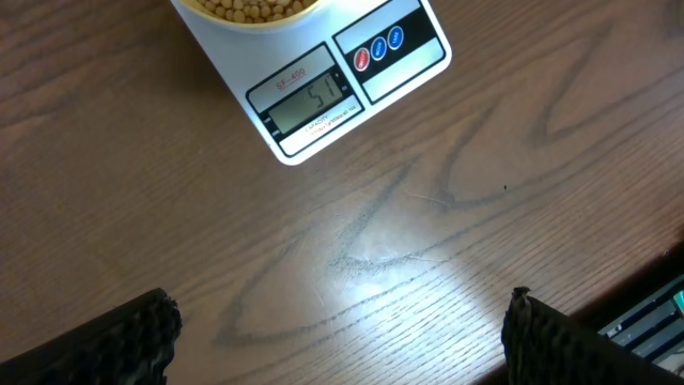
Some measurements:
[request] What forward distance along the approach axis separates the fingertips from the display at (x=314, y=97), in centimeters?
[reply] That'd be 18.3 centimeters.
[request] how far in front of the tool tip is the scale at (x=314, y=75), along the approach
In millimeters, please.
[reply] 185 millimeters more.
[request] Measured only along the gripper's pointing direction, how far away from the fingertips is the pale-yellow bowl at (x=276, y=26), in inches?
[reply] About 5.9 inches.
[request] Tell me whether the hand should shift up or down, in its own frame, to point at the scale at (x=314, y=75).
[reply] In the gripper's frame, the vertical direction toward the scale at (x=314, y=75) is up.
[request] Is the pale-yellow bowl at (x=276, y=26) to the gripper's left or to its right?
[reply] Easy: left.
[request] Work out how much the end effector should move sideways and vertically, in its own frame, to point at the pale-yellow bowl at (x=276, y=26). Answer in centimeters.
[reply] The gripper should go 3.9 centimeters left and 7.1 centimeters up.
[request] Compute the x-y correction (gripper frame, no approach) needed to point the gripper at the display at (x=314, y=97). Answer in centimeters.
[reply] In the gripper's frame, pointing the fingers straight at the display at (x=314, y=97) calls for a shift of 2.1 centimeters left and 2.4 centimeters up.
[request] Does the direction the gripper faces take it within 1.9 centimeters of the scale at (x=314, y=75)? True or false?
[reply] false
